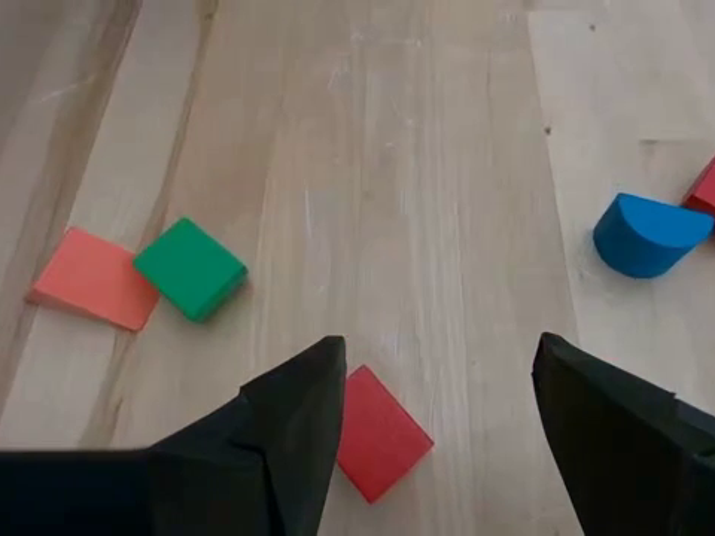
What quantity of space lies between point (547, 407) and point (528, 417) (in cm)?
9.8

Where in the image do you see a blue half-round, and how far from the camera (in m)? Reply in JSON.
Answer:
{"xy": [653, 235], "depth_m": 0.180}

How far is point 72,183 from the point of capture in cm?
25.5

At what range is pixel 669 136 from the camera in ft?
0.765

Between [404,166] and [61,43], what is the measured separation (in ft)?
0.731

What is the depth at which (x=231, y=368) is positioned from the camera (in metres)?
0.205

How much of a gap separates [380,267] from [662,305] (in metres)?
0.123

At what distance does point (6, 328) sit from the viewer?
8.80 inches

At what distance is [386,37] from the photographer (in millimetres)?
281

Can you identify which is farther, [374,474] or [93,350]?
[93,350]

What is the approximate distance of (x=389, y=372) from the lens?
19.7cm

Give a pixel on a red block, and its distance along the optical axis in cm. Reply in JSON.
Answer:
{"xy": [379, 432], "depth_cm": 16.8}

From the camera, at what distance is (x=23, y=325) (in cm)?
22.3

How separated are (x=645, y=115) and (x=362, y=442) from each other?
21.7cm

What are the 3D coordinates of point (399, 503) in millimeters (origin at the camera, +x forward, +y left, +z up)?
(176, -16, -86)

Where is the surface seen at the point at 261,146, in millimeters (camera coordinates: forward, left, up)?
(254, 48, 62)

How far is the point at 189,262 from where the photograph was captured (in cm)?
20.4

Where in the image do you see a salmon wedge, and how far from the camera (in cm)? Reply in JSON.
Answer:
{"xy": [93, 279], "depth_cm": 20.6}

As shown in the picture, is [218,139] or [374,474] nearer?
[374,474]

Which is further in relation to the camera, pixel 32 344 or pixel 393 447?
pixel 32 344

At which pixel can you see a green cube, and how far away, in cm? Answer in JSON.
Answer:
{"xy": [191, 268], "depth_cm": 20.3}
